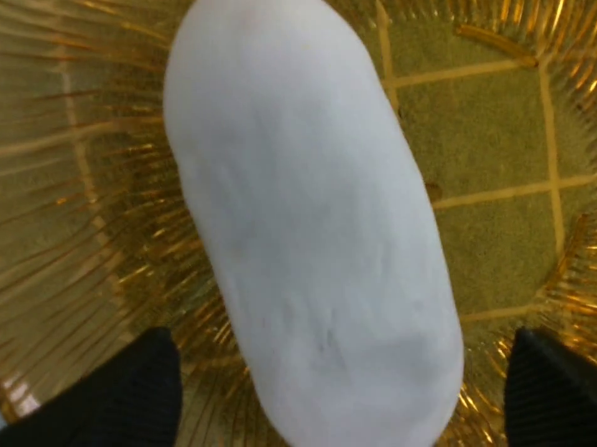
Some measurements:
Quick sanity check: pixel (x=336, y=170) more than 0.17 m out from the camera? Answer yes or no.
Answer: No.
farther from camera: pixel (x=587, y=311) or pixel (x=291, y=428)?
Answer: Pixel (x=587, y=311).
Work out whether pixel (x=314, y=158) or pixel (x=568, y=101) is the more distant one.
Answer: Pixel (x=568, y=101).
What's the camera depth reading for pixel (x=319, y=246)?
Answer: Approximately 0.125 m.
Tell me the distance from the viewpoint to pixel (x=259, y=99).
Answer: Approximately 0.124 m.
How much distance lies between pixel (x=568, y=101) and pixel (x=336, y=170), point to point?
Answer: Approximately 0.096 m.
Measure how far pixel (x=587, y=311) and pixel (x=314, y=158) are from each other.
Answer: Approximately 0.118 m.
